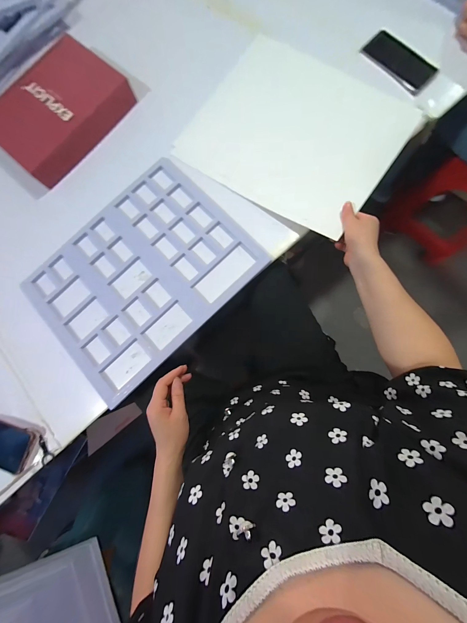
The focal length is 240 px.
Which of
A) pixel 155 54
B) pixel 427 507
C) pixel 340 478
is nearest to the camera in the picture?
pixel 427 507

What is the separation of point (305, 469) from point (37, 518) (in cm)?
134.1

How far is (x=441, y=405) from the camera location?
24.2 centimetres

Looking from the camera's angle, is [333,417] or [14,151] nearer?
[333,417]

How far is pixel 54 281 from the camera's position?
1.758 feet

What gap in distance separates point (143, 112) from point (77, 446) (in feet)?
4.023

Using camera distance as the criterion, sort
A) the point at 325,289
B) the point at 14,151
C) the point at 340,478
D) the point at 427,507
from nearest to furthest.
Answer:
1. the point at 427,507
2. the point at 340,478
3. the point at 14,151
4. the point at 325,289

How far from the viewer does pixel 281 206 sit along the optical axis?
2.346 ft

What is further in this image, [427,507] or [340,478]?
[340,478]

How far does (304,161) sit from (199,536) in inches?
30.79

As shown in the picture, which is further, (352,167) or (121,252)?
(352,167)

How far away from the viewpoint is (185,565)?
204 millimetres

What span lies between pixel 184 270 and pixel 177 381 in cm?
22.4

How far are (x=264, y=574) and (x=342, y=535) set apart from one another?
0.060 m

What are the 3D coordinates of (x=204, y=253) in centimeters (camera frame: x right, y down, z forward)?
(-6.1, -12.0, 50.7)

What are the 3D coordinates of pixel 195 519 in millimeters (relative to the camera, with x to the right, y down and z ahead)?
(-36, 196, 229)

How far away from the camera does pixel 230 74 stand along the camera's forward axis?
59.7cm

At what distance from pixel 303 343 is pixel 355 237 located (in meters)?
0.240

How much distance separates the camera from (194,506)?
0.787 feet

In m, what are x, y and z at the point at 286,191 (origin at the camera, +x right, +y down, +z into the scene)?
(0.152, -0.345, 0.698)

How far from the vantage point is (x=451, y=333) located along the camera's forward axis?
1278 mm

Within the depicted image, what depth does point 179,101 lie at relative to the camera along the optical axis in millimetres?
602

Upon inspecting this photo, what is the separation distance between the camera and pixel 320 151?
0.635 m
